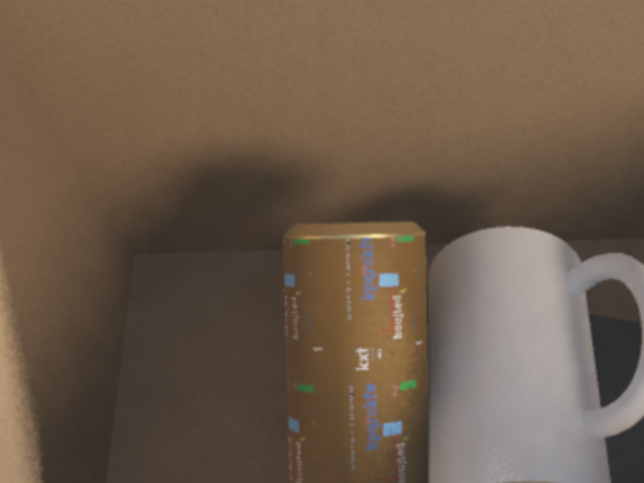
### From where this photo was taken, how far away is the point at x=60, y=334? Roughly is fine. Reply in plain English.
Roughly 40 cm from the viewpoint.

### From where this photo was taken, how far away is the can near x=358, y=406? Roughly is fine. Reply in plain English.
Roughly 34 cm from the viewpoint.

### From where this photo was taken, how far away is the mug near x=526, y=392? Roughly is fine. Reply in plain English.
Roughly 33 cm from the viewpoint.

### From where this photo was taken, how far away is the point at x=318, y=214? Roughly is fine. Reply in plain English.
Roughly 46 cm from the viewpoint.

